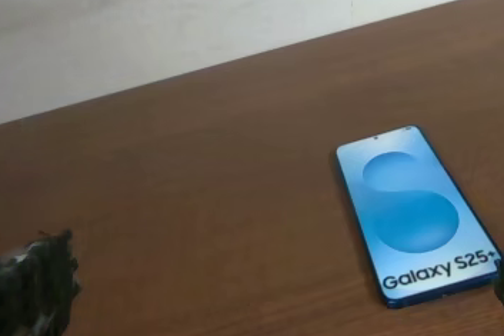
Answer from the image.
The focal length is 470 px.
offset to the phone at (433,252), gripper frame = right by 87 mm, down by 141 mm and forward by 151 mm
